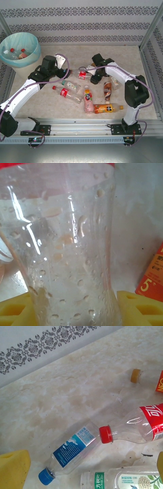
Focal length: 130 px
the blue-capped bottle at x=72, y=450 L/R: Left.
